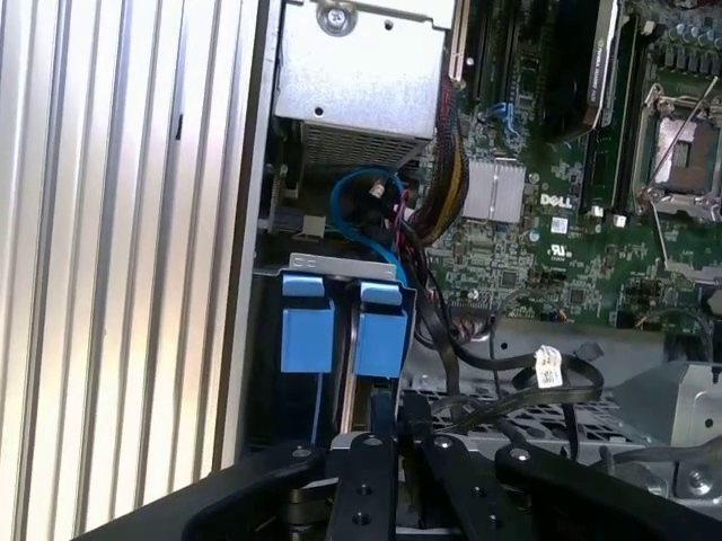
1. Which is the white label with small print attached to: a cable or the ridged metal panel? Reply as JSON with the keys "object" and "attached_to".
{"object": "white label", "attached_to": "cable"}
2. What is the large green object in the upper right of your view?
A computer circuit board
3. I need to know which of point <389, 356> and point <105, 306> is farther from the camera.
Point <105, 306>.
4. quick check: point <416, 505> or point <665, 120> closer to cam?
Point <416, 505>.
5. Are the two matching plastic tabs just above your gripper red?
No, they're blue.
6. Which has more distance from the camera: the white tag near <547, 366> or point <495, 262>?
Point <495, 262>.
